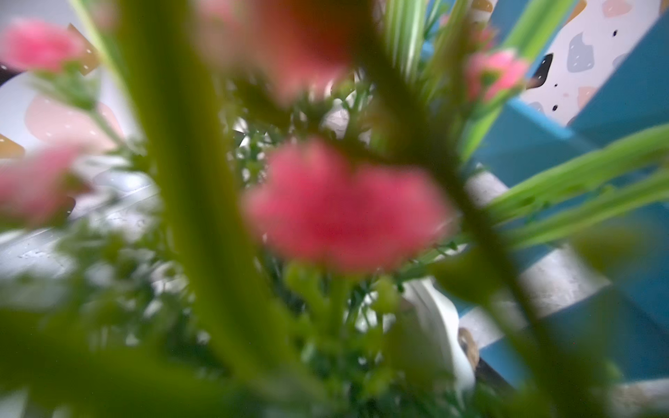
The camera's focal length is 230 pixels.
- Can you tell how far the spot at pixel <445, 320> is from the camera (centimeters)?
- roughly 5.6 centimeters
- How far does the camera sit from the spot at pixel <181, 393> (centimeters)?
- roughly 4.2 centimeters
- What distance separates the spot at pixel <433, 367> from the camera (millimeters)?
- roughly 78 millimeters
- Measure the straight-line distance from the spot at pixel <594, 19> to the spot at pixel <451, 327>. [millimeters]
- roughly 433 millimeters
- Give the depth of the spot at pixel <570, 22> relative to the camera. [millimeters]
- roughly 289 millimeters
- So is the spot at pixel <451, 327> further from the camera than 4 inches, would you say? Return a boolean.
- false
